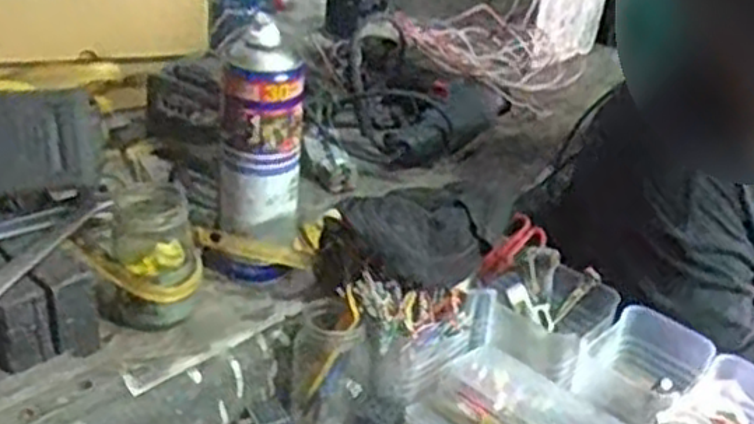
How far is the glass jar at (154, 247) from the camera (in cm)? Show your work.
Opposite edges: (150, 182), (150, 330)
Physical size ≈ 11.9 cm
Size in the image = 330 - 182 = 148 px
Focal length ≈ 920 px
Depth = focal length × physical size / size in the image = 920 × 11.9 / 148 = 74.0 cm
